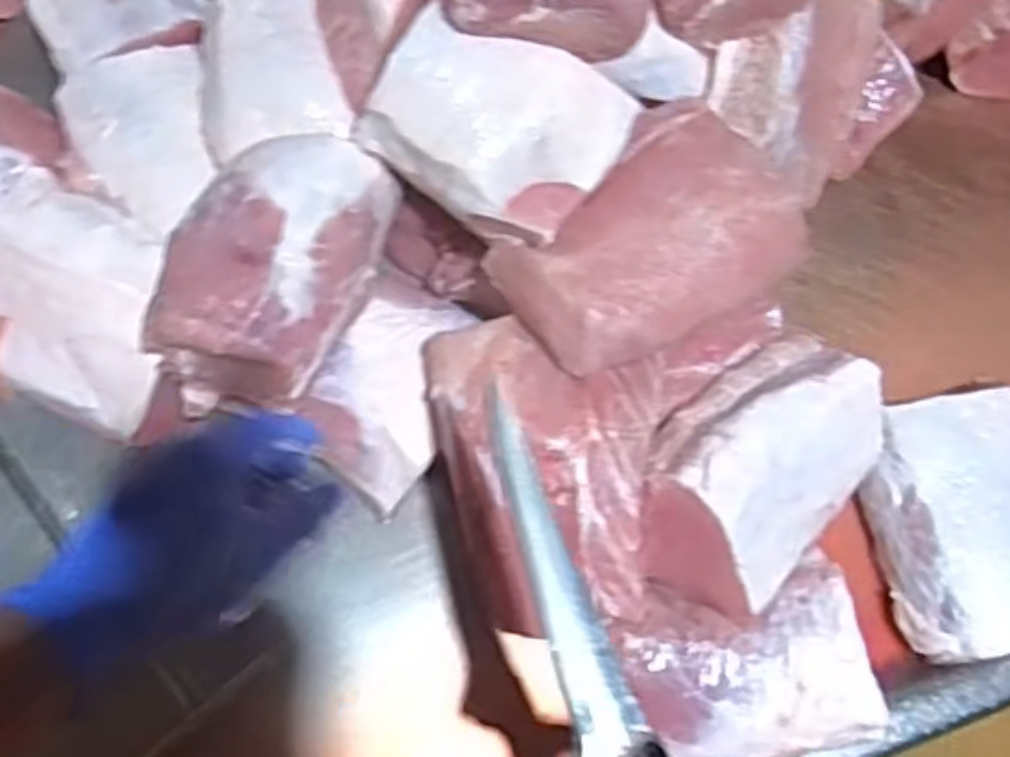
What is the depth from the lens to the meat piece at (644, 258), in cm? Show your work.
Edges: (541, 345), (762, 156)
True size across the view ≈ 17.3 cm
Size in pixels = √((762 - 541)² + (345 - 156)²) = 291 px
Focal length ≈ 1040 px
Distance from the camera = focal length · true size / size in pixels = 1040 · 17.3 / 291 = 61.8 cm
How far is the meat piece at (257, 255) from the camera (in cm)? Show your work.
Edges: (353, 142), (185, 392)
True size across the view ≈ 18.4 cm
Size in pixels = √((353 - 185)² + (392 - 142)²) = 301 px
Distance from the camera = focal length · true size / size in pixels = 1040 · 18.4 / 301 = 63.6 cm
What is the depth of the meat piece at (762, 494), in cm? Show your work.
Edges: (836, 350), (672, 590)
True size across the view ≈ 17.4 cm
Size in pixels = √((836 - 672)² + (590 - 350)²) = 291 px
Distance from the camera = focal length · true size / size in pixels = 1040 · 17.4 / 291 = 62.2 cm
